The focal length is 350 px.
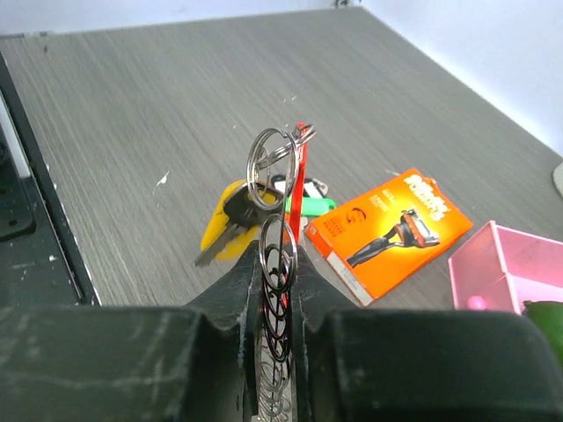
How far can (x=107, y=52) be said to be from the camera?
491 millimetres

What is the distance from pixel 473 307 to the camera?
30.9 cm

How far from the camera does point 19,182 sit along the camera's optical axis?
13.02 inches

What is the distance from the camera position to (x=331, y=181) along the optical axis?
1.388 feet

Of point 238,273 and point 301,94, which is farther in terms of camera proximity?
point 301,94

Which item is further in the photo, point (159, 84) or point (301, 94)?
point (301, 94)

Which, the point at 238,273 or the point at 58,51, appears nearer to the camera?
the point at 238,273

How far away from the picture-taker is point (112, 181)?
1.176 feet

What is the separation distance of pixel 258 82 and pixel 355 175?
213 millimetres

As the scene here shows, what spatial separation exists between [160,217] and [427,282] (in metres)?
0.284

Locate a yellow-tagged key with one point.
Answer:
(226, 220)

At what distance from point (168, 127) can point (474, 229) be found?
399mm

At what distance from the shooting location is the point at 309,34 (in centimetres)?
64.3

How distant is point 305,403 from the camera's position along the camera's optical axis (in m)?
0.070

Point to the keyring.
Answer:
[274, 158]

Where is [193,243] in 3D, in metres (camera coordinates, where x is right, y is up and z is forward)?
(-0.086, -0.032, 0.334)

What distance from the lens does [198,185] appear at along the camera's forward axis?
379 millimetres

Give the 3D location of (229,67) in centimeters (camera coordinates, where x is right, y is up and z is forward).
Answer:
(-8.2, 22.0, 52.7)

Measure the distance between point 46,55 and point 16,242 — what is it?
299 millimetres
